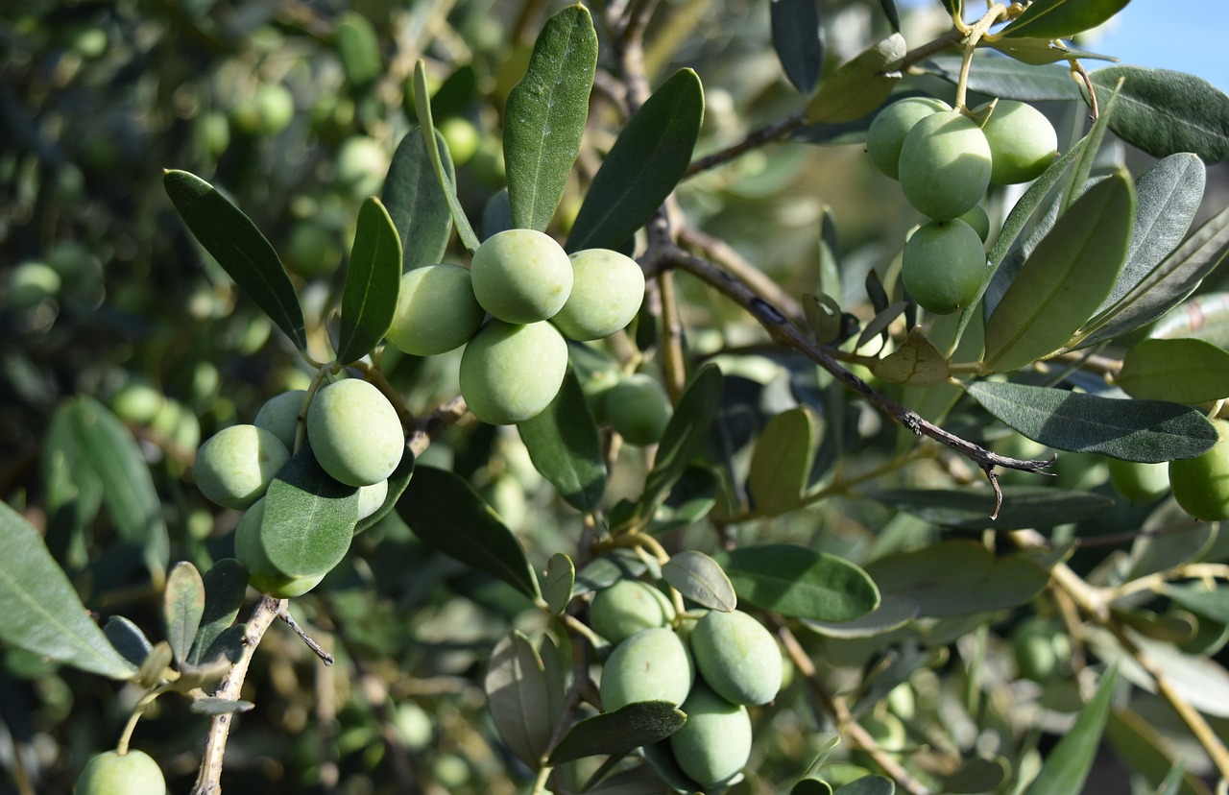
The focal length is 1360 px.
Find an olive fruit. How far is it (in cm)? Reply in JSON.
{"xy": [945, 165], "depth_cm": 26.9}
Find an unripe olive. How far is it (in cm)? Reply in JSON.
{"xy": [513, 372], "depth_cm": 26.0}
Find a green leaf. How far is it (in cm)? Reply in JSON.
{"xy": [1097, 422], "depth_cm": 27.8}
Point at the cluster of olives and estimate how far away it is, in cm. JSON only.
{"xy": [517, 317], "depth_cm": 25.5}
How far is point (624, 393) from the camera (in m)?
0.36
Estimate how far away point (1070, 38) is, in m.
0.29
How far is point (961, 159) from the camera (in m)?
0.27
